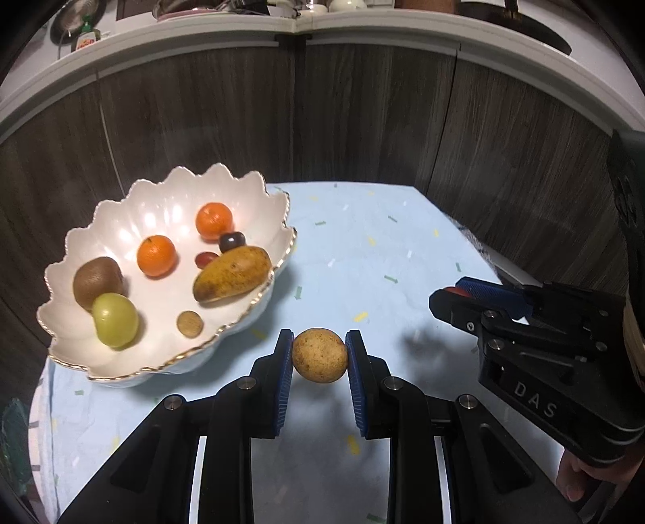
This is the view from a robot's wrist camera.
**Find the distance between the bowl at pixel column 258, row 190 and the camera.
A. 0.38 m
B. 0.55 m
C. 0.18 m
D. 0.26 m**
D

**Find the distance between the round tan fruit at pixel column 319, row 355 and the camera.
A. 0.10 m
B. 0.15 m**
A

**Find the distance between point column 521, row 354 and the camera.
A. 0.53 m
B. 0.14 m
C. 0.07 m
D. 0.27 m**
C

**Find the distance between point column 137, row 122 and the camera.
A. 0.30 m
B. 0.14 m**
A

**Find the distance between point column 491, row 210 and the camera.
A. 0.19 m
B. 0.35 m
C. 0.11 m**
B

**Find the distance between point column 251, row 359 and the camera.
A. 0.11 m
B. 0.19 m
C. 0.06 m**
B

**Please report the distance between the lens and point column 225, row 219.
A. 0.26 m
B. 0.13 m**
A

